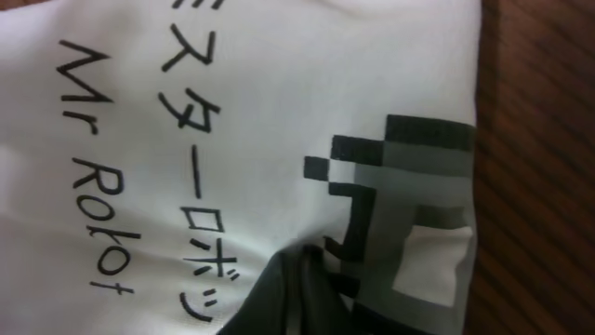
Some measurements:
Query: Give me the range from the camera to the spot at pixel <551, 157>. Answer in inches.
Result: 3.4 in
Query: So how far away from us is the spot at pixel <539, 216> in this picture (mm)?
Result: 86 mm
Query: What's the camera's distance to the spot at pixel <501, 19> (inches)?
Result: 3.5 in
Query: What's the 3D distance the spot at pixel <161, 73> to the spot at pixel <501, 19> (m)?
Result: 0.104 m
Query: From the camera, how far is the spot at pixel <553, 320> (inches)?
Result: 3.3 in
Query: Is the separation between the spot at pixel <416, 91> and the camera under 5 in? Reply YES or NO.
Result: YES
